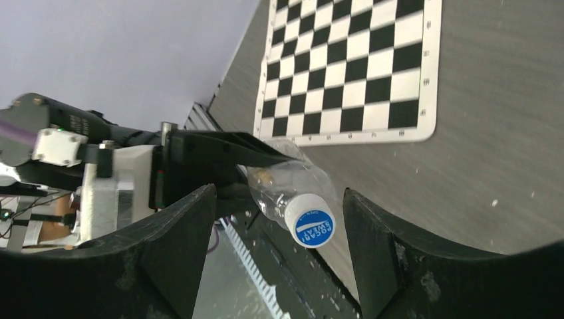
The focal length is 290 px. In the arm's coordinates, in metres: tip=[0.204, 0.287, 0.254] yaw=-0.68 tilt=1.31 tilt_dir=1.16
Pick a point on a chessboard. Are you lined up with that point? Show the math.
Chessboard: at (349, 73)
Where the gripper would land if it went straight down: (436, 224)
Gap right in the picture ≈ -0.082 m
Gap up in the picture ≈ 0.222 m
Picture right, in the arm's axes = (cos(yaw), sin(yaw)) = (cos(-0.68), sin(-0.68)) = (0.778, -0.629)
Picture up, in the arm's axes = (-sin(yaw), cos(yaw)) = (0.629, 0.778)
Move = gap right * picture right + gap up * picture up = -0.082 * (0.778, -0.629) + 0.222 * (0.629, 0.778) = (0.076, 0.224) m
Target = tip + move = (0.204, 0.287) + (0.076, 0.224) = (0.280, 0.511) m
Distance to move = sqrt(0.076^2 + 0.224^2) = 0.237 m
Lined up (within 0.02 m)? 0.237 >= 0.02, so no
